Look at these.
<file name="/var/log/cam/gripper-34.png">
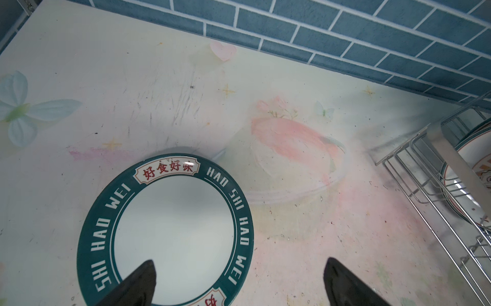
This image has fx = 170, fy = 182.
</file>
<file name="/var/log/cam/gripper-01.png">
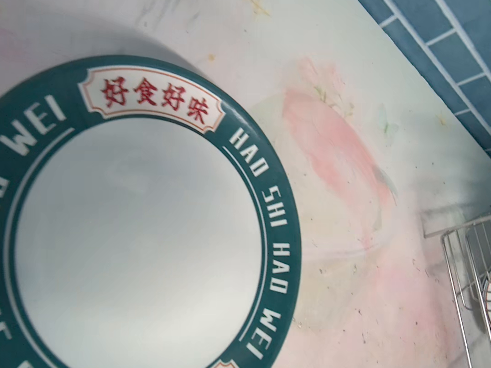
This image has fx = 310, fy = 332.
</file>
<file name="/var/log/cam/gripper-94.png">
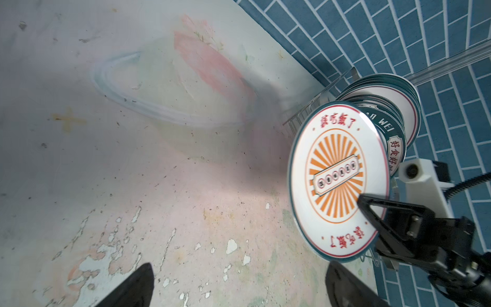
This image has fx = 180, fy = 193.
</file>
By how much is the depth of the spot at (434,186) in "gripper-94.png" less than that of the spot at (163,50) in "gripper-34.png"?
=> 0.081 meters.
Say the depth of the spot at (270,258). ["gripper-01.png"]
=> About 0.200 meters.
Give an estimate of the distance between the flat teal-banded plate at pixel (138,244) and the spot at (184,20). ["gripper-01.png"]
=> About 0.153 meters.
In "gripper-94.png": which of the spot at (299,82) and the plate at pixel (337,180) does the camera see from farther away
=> The spot at (299,82).
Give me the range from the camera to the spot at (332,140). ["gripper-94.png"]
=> About 0.222 meters.
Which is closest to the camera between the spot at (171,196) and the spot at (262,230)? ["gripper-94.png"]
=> The spot at (171,196).
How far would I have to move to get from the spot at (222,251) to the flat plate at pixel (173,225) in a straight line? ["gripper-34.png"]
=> About 0.068 meters.
